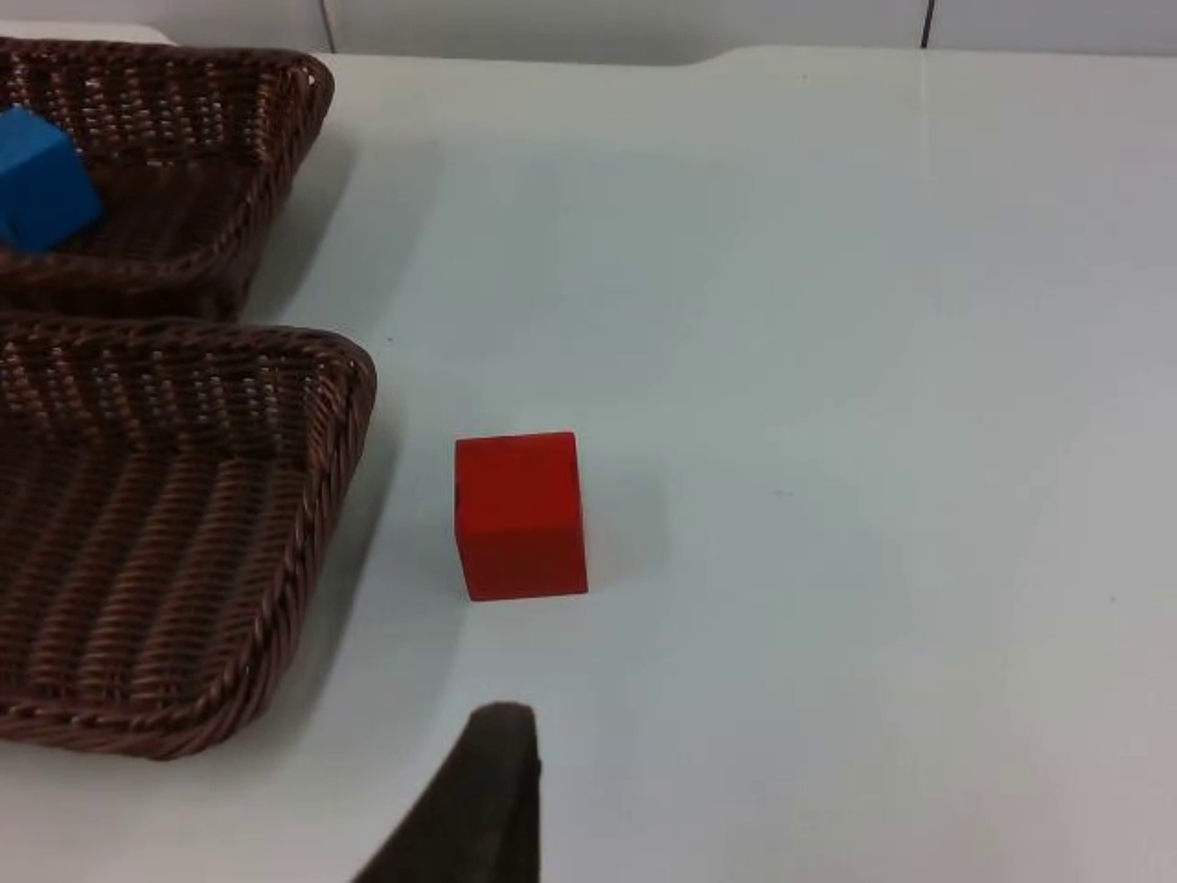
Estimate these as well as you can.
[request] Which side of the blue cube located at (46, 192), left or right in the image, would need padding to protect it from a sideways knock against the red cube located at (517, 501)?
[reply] right
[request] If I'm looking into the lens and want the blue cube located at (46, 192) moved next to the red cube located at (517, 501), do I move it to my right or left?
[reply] left
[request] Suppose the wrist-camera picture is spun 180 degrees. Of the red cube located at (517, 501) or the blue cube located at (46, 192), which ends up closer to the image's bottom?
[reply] the blue cube
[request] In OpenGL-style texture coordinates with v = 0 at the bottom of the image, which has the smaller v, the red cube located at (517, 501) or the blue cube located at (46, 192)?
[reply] the red cube
